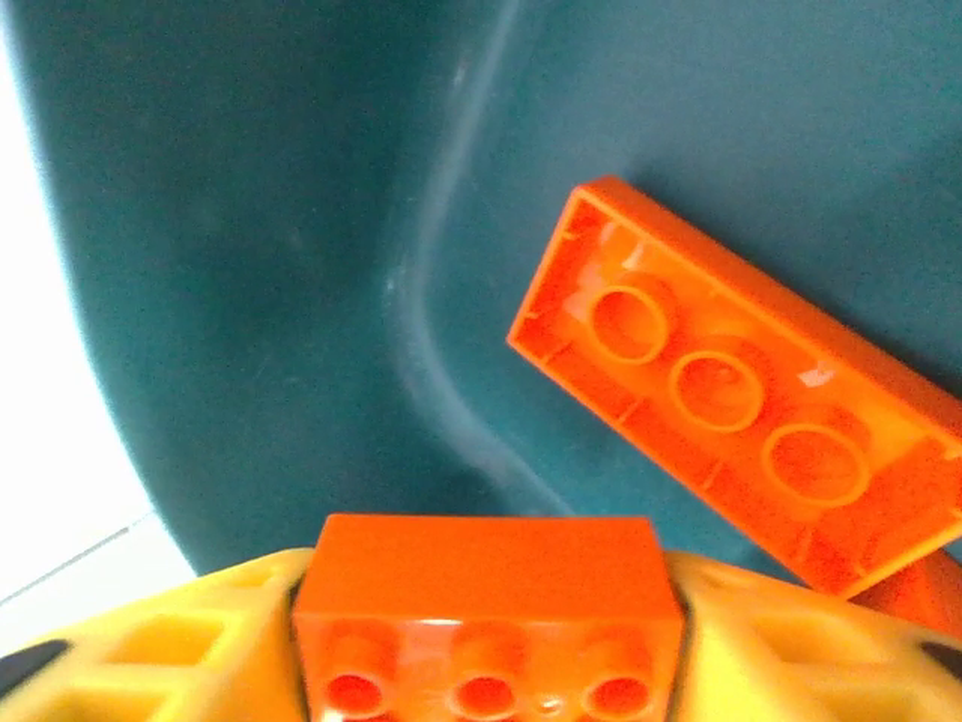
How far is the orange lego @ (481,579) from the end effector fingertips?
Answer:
21 millimetres
